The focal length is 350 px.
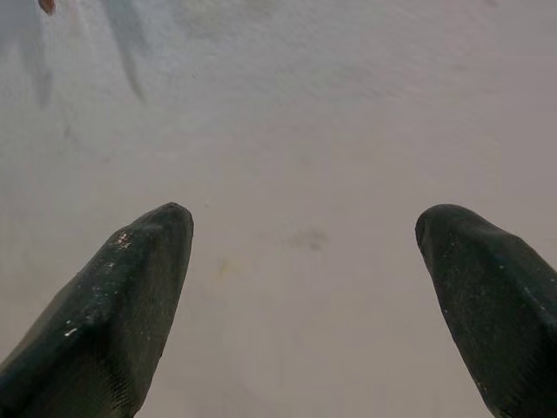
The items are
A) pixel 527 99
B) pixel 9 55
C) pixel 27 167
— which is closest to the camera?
pixel 527 99

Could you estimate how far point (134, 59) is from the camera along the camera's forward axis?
0.22m

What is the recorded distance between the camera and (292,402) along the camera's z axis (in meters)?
0.35

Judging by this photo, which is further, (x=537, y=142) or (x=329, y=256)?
(x=329, y=256)

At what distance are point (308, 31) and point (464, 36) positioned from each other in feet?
0.28

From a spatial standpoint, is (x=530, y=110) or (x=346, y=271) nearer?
(x=530, y=110)

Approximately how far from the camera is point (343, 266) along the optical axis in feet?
0.88

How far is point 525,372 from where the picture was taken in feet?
0.20

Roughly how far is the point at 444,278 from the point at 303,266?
192 mm

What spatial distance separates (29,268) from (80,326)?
34.6 centimetres

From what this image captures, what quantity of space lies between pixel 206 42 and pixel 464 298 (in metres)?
0.20

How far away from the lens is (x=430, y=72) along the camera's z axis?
201 millimetres

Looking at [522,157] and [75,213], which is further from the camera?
[75,213]

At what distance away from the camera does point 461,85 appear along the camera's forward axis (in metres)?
0.20

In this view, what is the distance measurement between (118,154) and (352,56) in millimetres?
177

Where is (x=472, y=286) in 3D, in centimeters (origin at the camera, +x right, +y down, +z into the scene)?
(4.2, 1.8, 7.5)

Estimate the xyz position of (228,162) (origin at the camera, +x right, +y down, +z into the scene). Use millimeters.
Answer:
(-35, -29, 246)

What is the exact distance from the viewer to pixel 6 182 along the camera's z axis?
0.29 metres

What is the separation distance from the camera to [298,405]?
0.35 metres

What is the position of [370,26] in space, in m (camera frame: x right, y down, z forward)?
(0.052, -0.100, 0.195)

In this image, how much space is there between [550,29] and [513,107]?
0.04m

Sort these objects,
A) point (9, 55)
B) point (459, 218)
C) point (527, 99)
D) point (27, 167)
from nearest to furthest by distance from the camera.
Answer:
1. point (459, 218)
2. point (527, 99)
3. point (9, 55)
4. point (27, 167)

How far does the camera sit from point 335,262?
0.27 meters
